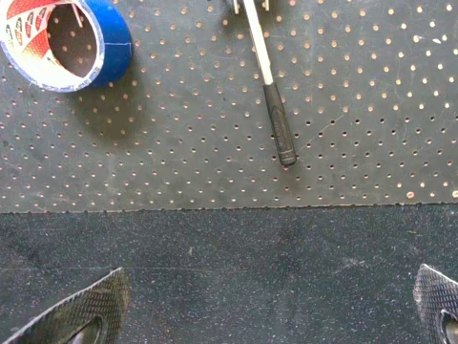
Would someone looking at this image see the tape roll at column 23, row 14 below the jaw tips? no
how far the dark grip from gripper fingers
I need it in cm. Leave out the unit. 24.2
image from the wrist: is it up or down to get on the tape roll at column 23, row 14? up
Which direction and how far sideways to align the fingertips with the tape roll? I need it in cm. left: 22.5
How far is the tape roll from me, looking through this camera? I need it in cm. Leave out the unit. 27.6
